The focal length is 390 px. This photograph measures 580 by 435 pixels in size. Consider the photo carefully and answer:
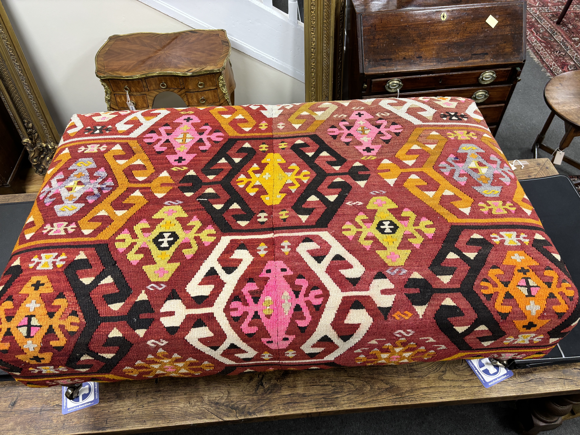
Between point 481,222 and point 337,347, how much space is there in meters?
0.57

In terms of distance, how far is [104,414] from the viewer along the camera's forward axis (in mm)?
1257

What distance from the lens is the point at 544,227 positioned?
5.12 feet

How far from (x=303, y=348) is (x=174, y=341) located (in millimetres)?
349

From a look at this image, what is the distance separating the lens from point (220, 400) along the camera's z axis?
1277 mm

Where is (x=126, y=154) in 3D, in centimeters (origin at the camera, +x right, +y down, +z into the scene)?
(-58, -22, 140)

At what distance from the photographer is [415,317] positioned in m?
1.05

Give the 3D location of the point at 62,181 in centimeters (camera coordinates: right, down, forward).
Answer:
(-76, -12, 132)

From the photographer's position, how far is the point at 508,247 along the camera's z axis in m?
1.13

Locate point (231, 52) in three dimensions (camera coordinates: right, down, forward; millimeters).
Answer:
(-373, -1054, 2512)

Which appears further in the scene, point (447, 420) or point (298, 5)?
point (298, 5)

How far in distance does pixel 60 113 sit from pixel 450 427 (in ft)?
9.68

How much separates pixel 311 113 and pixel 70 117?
2.05 metres

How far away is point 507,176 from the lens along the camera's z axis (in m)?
1.32

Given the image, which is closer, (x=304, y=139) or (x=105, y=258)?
(x=105, y=258)

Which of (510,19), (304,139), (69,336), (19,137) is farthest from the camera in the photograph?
(19,137)

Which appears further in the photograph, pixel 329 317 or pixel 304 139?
pixel 304 139

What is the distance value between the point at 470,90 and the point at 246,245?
1.63m

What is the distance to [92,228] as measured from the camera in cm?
119

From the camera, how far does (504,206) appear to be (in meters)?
1.23

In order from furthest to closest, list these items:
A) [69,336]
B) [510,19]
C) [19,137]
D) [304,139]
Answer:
[19,137]
[510,19]
[304,139]
[69,336]

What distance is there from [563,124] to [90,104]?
3337mm

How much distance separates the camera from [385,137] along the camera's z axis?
1.44 m
